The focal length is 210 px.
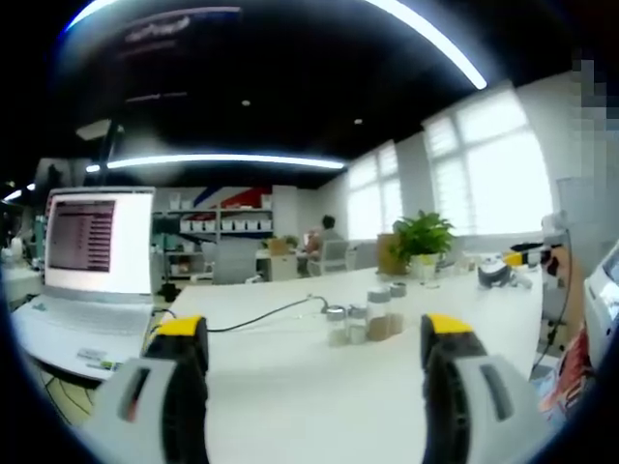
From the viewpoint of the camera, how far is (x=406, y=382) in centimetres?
23.6

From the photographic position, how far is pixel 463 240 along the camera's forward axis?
4.075ft

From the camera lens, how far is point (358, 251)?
3.64 m

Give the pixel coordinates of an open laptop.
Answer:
(85, 253)

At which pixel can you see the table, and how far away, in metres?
[290, 387], 0.258 metres

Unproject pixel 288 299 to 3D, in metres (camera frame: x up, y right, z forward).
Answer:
(-0.288, -0.109, 0.798)

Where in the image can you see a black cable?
(270,313)

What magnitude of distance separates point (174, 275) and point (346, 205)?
15.558ft

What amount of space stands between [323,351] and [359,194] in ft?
13.49

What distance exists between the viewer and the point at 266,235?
5.20 metres

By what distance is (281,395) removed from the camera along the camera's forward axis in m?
0.23

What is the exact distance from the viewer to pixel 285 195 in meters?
5.59

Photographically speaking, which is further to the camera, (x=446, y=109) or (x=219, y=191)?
(x=219, y=191)

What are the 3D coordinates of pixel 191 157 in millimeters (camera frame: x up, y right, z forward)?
(1351, -2282, 3068)

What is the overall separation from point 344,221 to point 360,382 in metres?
4.60

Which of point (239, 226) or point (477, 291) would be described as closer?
point (477, 291)

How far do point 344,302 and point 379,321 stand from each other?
1.083 ft

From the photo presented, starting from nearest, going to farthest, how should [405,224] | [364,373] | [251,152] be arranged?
[364,373] → [405,224] → [251,152]

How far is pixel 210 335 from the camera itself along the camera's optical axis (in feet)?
1.38

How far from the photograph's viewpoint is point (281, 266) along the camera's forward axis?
2.98 meters
